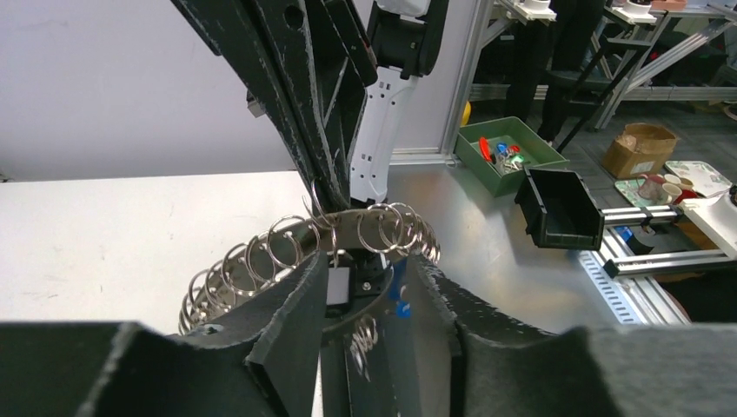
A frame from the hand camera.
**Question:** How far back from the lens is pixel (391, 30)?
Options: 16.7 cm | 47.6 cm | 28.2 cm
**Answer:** 47.6 cm

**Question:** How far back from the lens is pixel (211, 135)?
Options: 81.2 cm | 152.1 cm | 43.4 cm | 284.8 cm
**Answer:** 81.2 cm

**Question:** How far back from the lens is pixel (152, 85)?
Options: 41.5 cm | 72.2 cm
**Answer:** 72.2 cm

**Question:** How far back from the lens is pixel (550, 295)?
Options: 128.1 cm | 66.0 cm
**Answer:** 66.0 cm

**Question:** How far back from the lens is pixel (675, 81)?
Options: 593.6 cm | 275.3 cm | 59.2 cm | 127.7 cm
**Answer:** 275.3 cm

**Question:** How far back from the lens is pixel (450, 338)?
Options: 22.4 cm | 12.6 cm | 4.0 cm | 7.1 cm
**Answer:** 7.1 cm

